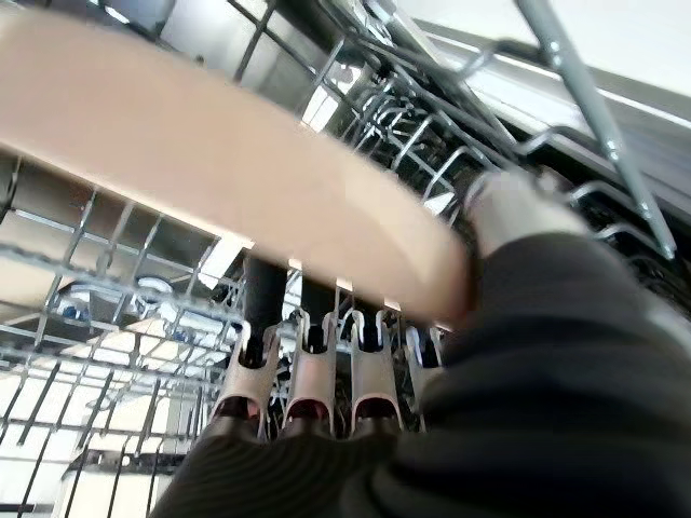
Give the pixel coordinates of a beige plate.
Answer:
[216,173]

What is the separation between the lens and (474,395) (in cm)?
5.2

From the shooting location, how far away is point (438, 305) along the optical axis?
9.0 centimetres
